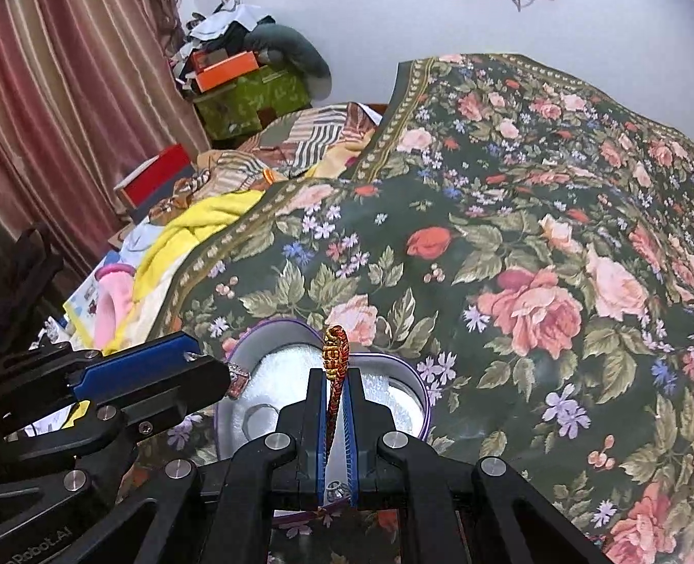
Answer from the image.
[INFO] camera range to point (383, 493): 63 mm.
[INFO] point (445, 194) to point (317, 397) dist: 197 mm.
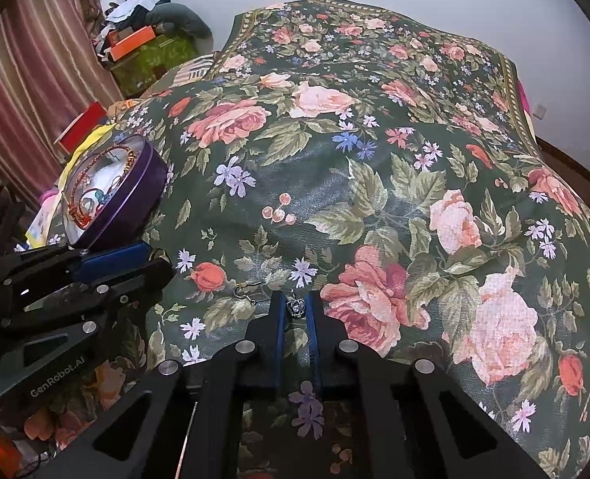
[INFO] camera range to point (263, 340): 85 mm.
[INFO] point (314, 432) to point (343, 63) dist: 374 mm.
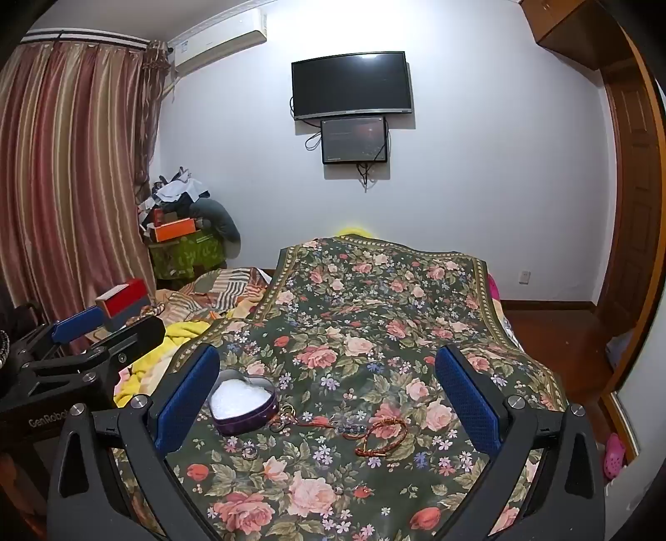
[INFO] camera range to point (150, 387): 379 mm.
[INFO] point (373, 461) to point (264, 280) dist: 1025 mm.
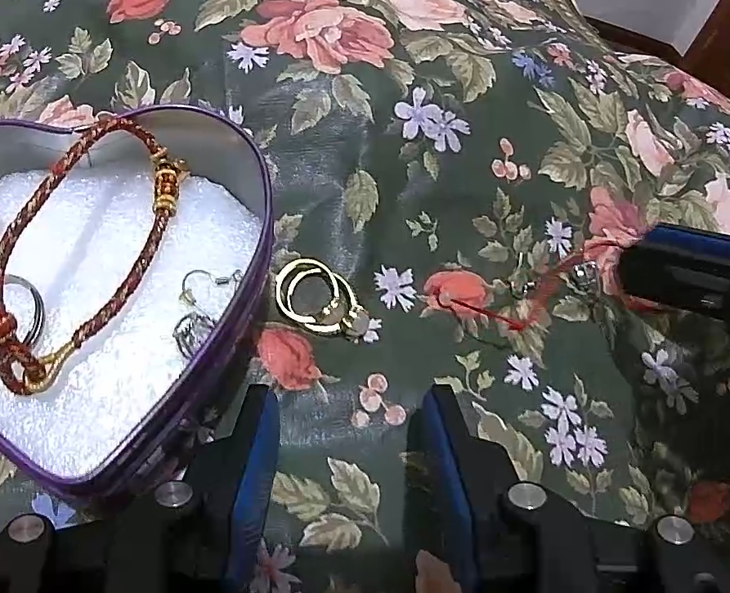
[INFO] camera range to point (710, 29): 1548 mm.
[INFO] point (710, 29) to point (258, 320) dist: 2362 mm.
